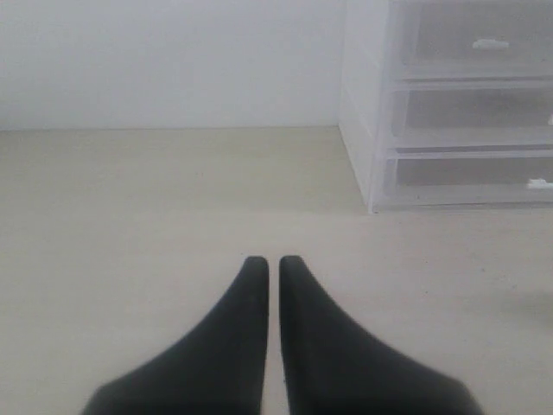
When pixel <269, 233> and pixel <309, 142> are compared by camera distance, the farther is pixel <309, 142>.
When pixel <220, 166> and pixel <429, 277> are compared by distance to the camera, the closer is pixel <429, 277>.
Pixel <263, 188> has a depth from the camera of 52.7 cm.
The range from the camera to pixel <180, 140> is 65.4 cm.
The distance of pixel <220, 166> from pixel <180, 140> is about 11.2 cm.
